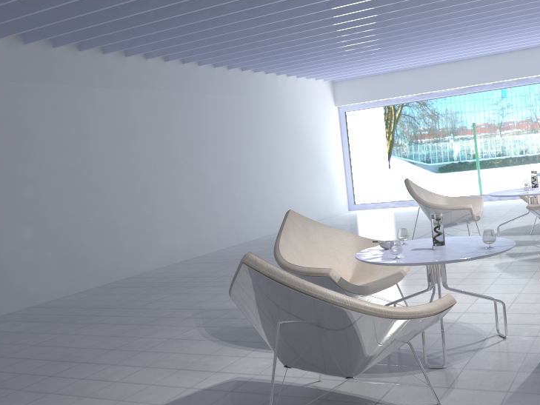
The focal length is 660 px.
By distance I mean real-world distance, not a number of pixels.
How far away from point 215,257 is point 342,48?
3273 millimetres

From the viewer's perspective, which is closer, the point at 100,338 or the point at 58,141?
the point at 100,338

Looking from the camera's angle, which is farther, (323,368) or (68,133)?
(68,133)

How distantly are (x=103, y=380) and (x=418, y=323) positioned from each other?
1.95 metres

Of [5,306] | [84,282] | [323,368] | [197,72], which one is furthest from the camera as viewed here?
[197,72]

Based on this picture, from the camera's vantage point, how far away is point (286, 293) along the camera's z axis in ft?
7.75

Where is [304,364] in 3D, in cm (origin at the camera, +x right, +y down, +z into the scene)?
(14, 65, 262)

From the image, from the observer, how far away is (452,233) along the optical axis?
7.80 m

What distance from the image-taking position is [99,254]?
699 centimetres

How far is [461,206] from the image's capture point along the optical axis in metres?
6.30

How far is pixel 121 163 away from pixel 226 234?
2.15 metres

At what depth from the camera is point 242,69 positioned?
9.67 metres

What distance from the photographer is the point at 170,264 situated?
796cm

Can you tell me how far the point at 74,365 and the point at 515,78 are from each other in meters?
9.10

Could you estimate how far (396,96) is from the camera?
11814 millimetres

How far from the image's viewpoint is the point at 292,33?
286 inches

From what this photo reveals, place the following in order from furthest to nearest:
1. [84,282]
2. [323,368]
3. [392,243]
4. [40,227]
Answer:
[84,282] > [40,227] > [392,243] > [323,368]

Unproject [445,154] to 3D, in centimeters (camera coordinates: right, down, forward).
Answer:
(355, -97, 1326)

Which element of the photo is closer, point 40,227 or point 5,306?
point 5,306

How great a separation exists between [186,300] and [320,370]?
3126mm

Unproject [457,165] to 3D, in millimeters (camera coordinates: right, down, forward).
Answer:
(3772, -744, 13161)

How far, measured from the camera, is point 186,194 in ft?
27.4

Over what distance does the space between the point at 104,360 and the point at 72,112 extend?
3551mm
